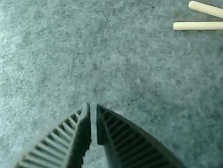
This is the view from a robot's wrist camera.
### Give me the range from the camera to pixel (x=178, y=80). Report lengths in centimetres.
About 16.7 centimetres.

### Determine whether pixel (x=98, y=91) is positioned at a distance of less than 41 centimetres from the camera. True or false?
True.

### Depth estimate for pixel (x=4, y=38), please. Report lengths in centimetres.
About 22.9 centimetres.

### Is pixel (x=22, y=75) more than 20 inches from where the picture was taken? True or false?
False.

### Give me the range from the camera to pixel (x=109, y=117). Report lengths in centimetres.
About 11.8 centimetres.

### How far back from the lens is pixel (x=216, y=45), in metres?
About 0.167 metres.

